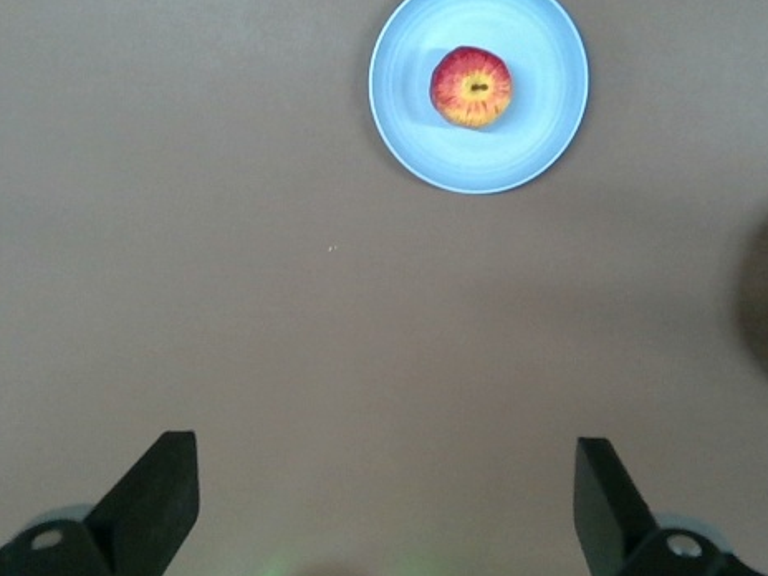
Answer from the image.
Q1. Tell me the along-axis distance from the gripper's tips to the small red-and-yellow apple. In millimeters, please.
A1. 393

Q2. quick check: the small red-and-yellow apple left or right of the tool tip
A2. right

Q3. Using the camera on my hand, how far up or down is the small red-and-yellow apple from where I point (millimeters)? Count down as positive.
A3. -150

